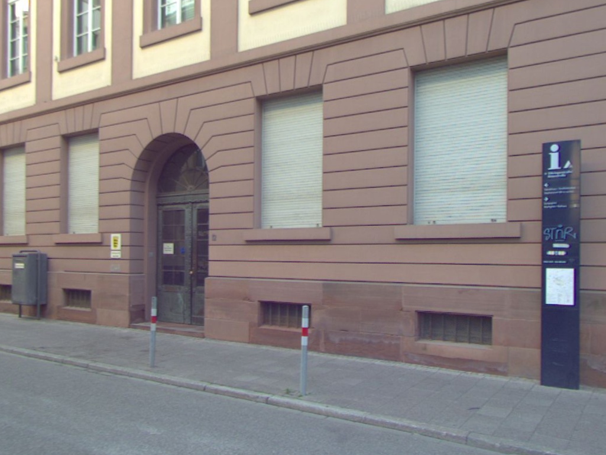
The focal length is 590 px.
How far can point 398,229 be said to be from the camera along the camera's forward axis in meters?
8.59

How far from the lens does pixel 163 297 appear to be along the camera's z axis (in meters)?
11.9

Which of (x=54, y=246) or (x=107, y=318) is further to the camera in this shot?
(x=54, y=246)

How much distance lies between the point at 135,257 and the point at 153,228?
72cm

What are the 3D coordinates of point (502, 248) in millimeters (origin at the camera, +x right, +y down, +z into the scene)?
(2557, 273, 7964)

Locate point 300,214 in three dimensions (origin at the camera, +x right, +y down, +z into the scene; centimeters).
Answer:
(-7, -21, 977)

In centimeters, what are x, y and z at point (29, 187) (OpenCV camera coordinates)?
(-651, -91, 1335)

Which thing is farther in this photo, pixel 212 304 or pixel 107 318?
pixel 107 318

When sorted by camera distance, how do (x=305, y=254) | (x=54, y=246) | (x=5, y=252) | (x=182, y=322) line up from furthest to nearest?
(x=5, y=252), (x=54, y=246), (x=182, y=322), (x=305, y=254)

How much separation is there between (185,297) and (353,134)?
4806 millimetres

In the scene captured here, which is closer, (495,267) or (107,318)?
(495,267)

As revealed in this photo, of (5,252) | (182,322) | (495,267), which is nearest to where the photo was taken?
(495,267)

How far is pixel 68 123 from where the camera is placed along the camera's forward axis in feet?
41.4

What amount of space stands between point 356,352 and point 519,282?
2457 mm

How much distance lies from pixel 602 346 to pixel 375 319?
9.30 feet

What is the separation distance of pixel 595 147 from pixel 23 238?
38.5ft

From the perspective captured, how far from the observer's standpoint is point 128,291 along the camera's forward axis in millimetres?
11423

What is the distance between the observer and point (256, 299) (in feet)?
32.2

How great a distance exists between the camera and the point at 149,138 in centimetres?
1130

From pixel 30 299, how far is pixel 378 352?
807 centimetres

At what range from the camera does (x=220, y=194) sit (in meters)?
10.4

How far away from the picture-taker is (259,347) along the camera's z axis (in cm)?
930

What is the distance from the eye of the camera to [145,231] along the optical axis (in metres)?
11.8
